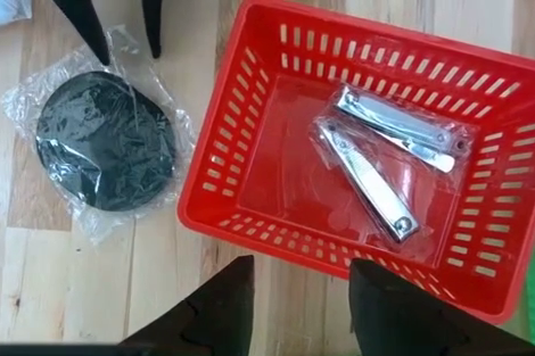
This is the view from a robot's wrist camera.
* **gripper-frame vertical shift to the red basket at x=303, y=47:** up by 66 mm
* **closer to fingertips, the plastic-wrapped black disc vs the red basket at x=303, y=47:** red basket
